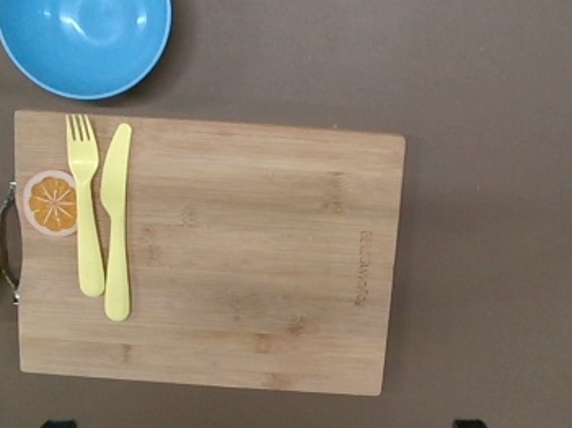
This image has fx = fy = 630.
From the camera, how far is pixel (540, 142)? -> Looks like 53.4 cm.
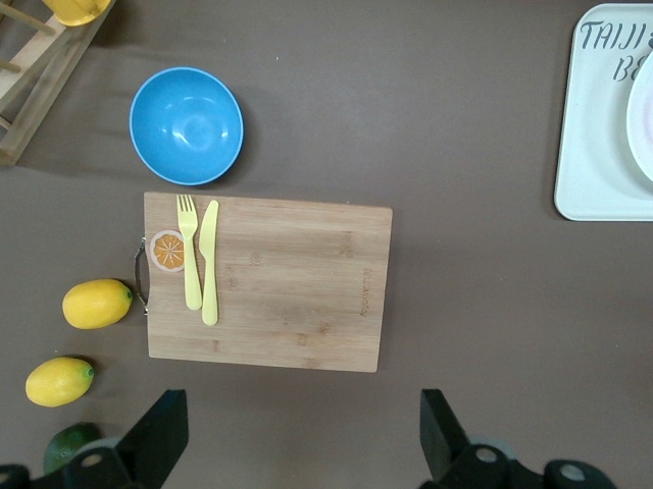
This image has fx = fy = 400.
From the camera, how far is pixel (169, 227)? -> Looks like 52.5 cm.
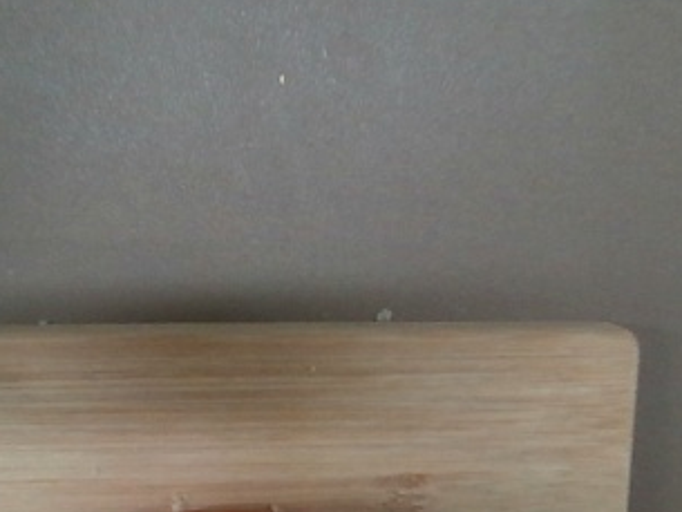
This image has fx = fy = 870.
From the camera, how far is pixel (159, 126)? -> Looks like 20.7 cm.
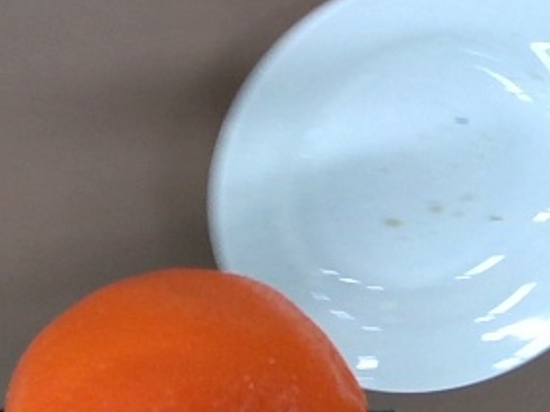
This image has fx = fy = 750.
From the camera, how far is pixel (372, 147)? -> Looks like 39.3 cm.
